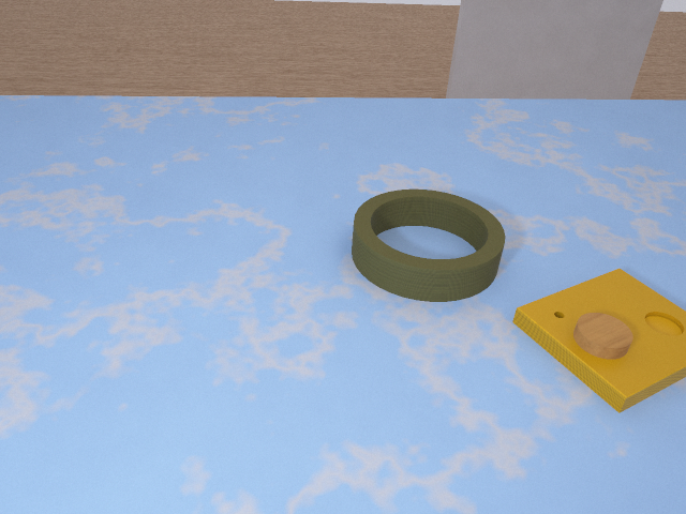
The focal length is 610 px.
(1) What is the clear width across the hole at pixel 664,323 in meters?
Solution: 0.02
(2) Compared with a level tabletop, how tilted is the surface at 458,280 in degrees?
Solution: 90
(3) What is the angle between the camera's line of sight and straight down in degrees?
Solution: 55
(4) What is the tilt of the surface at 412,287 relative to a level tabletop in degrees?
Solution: 90
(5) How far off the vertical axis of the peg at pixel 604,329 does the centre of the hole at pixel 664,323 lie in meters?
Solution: 0.05
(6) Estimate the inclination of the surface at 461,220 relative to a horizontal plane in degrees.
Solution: 90
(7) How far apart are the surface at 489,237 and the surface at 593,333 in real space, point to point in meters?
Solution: 0.09
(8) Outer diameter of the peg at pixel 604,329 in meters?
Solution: 0.03
